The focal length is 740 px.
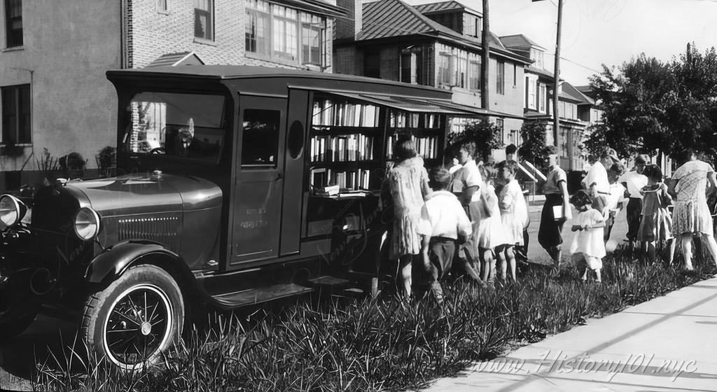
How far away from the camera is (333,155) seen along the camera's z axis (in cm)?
781

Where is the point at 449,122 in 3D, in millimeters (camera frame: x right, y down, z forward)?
(1204, -973, 9734)

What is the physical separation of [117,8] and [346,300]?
1448cm

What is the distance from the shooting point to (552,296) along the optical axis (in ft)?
24.5

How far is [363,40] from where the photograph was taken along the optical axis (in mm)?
37406

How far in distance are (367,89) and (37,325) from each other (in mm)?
4142

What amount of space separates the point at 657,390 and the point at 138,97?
5.02m

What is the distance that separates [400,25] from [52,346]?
3332cm

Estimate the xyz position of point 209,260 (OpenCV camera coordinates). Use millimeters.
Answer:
(-1301, 560, 6461)

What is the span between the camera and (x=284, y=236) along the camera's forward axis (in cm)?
706

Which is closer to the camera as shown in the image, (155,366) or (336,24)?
(155,366)

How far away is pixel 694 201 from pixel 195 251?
24.7 ft

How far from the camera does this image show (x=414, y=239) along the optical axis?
7.59 m

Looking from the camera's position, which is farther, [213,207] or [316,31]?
[316,31]

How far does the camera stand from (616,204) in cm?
1243

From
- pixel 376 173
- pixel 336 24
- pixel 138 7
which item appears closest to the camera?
pixel 376 173

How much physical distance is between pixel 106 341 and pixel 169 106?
236 centimetres

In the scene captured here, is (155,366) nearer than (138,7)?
Yes

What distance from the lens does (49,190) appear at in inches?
227

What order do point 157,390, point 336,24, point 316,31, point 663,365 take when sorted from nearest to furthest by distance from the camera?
point 157,390 < point 663,365 < point 316,31 < point 336,24

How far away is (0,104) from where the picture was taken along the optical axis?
2172 centimetres

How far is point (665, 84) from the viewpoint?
40.0 m

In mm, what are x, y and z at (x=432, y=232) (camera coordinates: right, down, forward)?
(777, 379, 7773)
